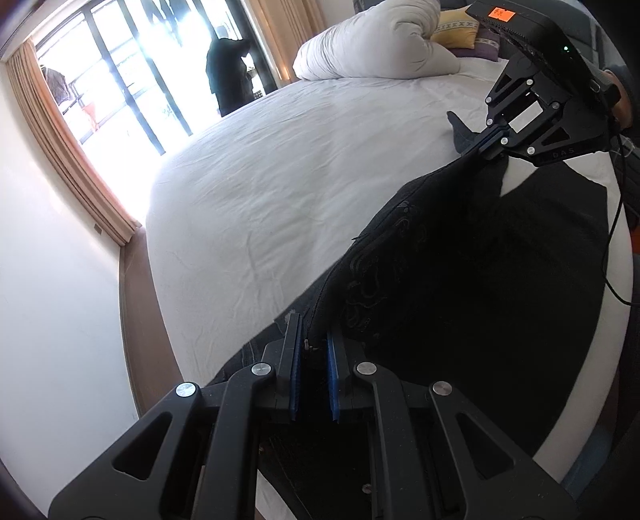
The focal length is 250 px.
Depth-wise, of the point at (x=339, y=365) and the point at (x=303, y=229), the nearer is the point at (x=339, y=365).
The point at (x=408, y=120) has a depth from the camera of 23.7 in.
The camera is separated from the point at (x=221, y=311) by 13.2 in.
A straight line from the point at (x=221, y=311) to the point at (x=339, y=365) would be 11.8 in long.
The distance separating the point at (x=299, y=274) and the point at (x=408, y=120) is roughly 22.6 in.
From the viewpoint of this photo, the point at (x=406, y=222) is 5.9 in away.
